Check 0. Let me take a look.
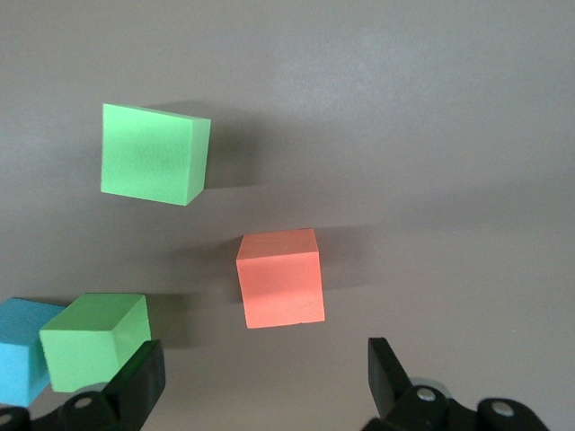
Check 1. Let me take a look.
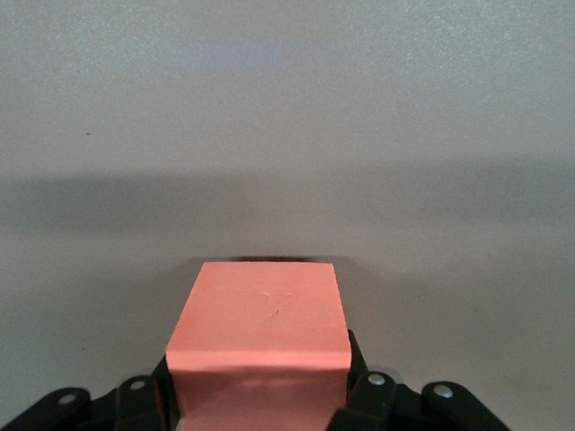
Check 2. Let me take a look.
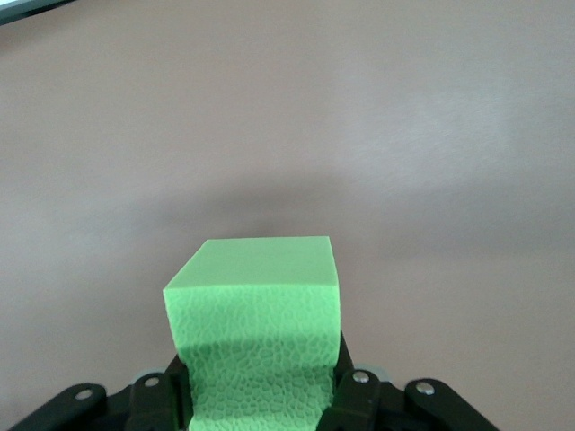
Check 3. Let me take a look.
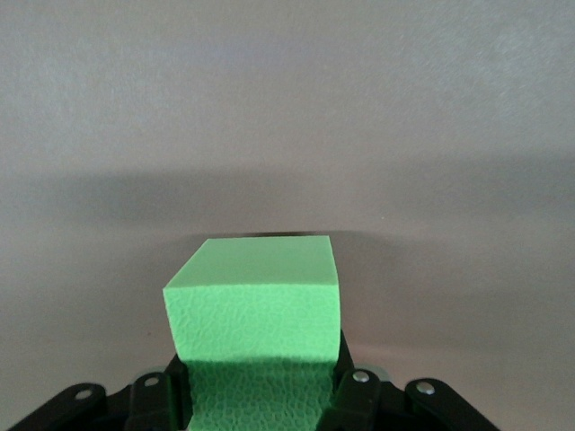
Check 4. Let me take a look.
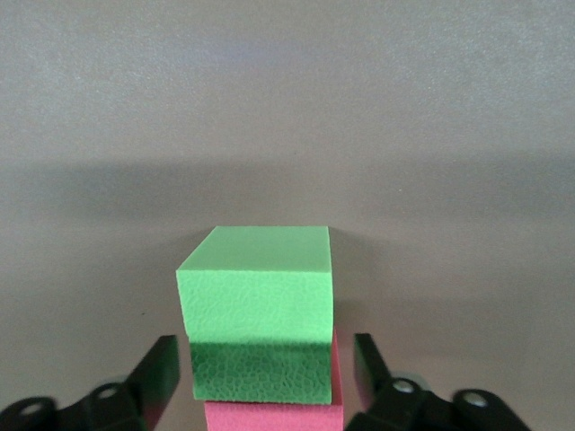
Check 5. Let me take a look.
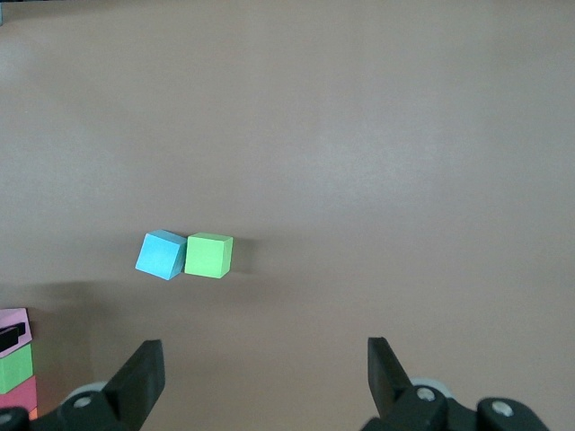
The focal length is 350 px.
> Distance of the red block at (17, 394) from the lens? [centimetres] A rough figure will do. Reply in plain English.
The camera is separated from the red block at (17, 394) by 61 cm.
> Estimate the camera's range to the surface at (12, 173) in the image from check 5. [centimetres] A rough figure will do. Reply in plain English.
Looking through the camera, the surface at (12, 173) in the image from check 5 is about 62 cm away.
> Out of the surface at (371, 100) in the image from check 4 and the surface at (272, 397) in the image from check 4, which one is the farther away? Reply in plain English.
Of the surface at (371, 100) in the image from check 4 and the surface at (272, 397) in the image from check 4, the one with the larger depth is the surface at (371, 100) in the image from check 4.
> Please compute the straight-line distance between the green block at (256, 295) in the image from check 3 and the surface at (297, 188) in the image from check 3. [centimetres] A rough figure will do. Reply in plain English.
The distance from the green block at (256, 295) in the image from check 3 to the surface at (297, 188) in the image from check 3 is 8 cm.
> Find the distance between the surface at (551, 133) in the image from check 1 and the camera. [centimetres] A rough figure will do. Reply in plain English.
Measured from the camera, the surface at (551, 133) in the image from check 1 is 16 cm away.
